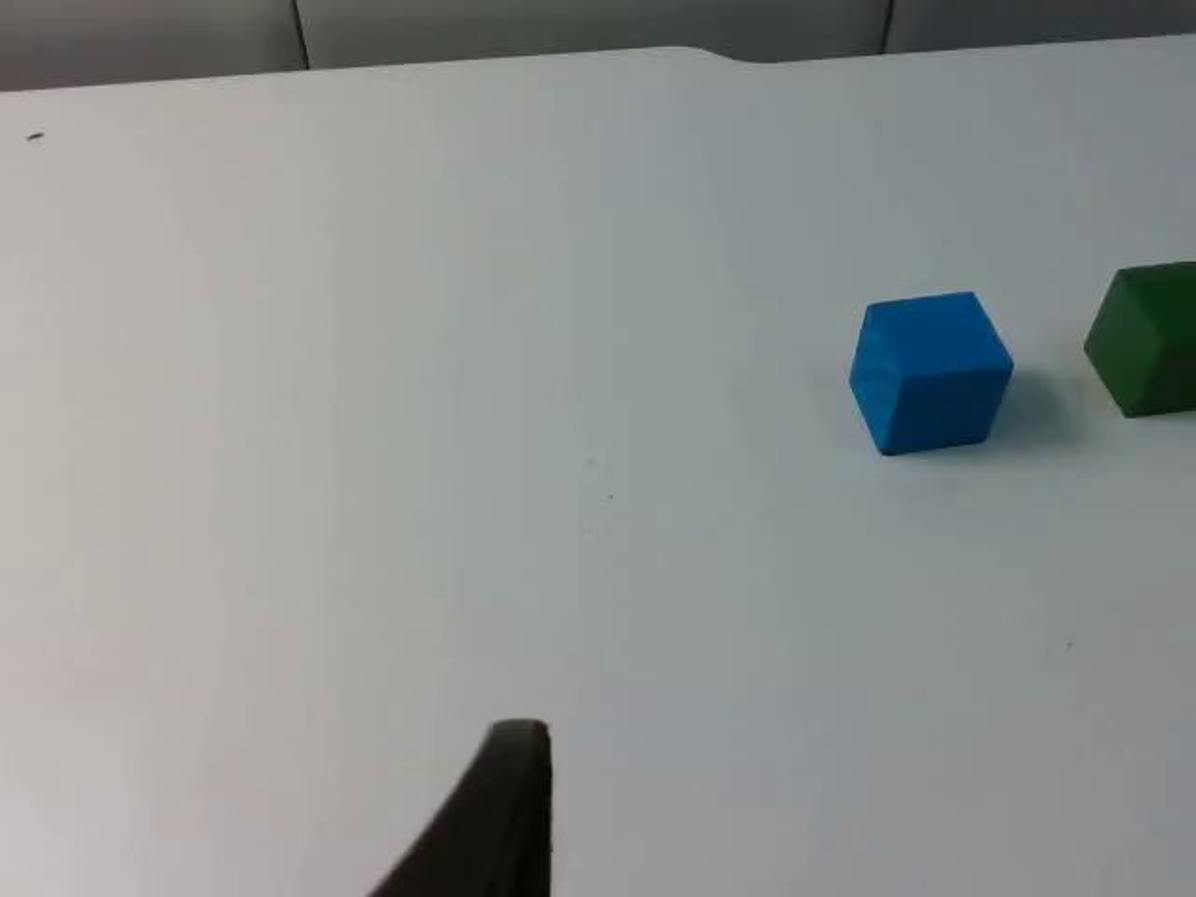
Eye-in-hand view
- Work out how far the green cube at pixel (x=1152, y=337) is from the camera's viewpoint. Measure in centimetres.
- 51.4 cm.
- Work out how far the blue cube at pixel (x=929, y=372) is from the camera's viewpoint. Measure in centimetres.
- 49.1 cm.
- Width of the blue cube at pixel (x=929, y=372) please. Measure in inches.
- 3.0 in.
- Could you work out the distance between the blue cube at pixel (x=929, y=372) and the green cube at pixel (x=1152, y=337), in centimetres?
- 10.9 cm.
